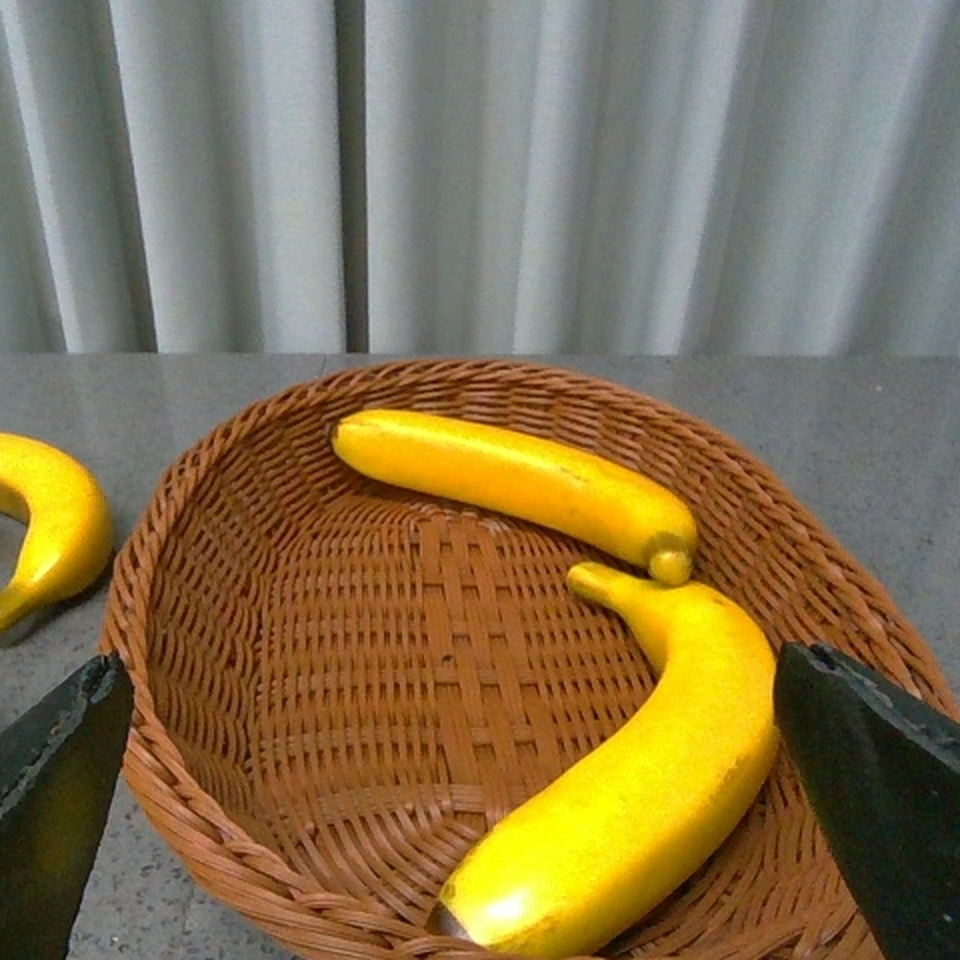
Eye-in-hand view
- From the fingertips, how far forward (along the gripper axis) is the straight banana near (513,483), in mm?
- 254 millimeters or so.
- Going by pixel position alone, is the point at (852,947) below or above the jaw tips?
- In the picture, the point at (852,947) is below the jaw tips.
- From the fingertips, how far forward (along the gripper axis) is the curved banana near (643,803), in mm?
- 69 millimeters or so.
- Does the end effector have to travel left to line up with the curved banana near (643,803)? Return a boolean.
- False
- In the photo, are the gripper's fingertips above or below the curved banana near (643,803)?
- The gripper's fingertips appear above the curved banana near (643,803) in the photo.
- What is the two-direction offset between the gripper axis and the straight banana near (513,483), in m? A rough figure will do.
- You'd move 0.06 meters to the right and 0.12 meters down.
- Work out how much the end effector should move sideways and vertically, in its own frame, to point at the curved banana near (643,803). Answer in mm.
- The in-plane displacement from the gripper axis to the curved banana near (643,803) amounts to 68 millimeters to the right and 112 millimeters down.
